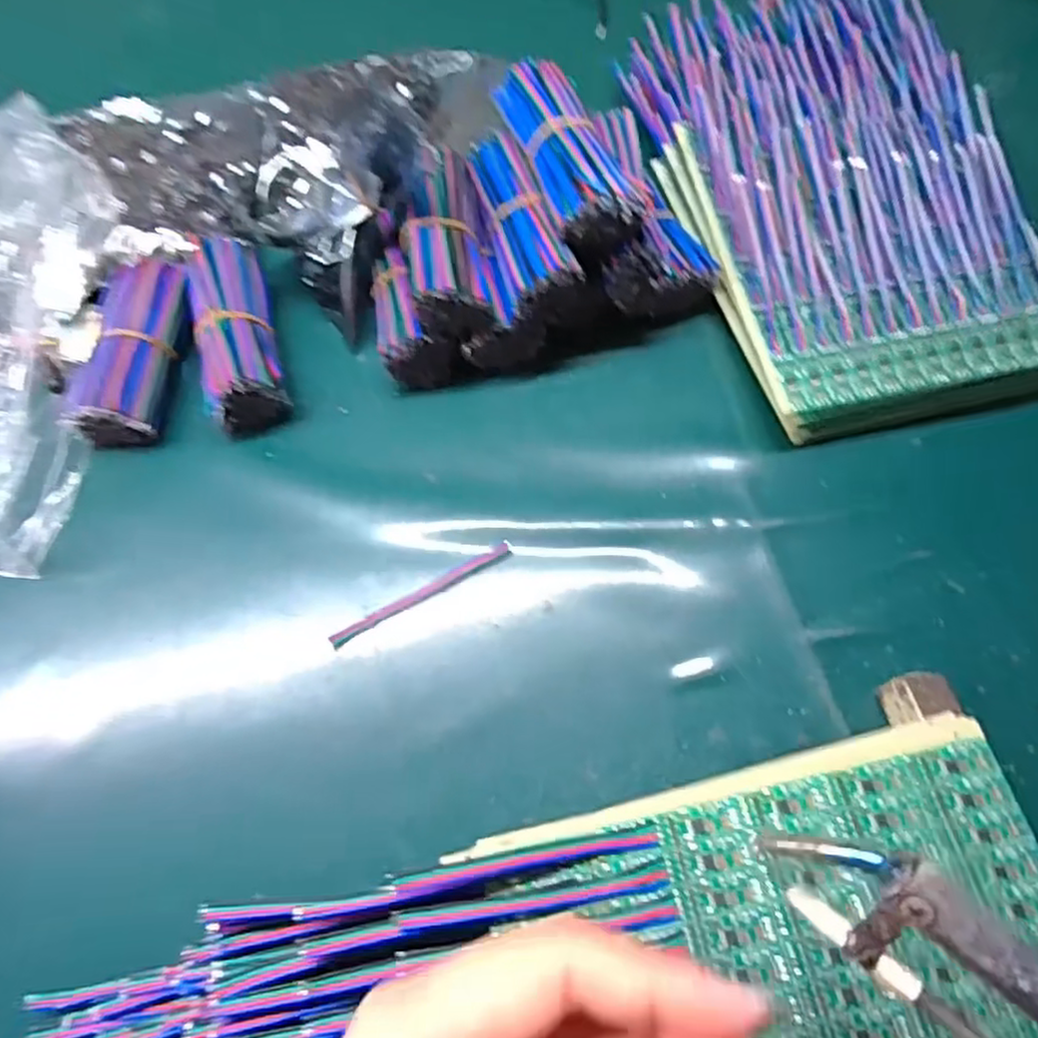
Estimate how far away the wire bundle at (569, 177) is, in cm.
35.3
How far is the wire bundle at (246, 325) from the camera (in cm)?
38.3
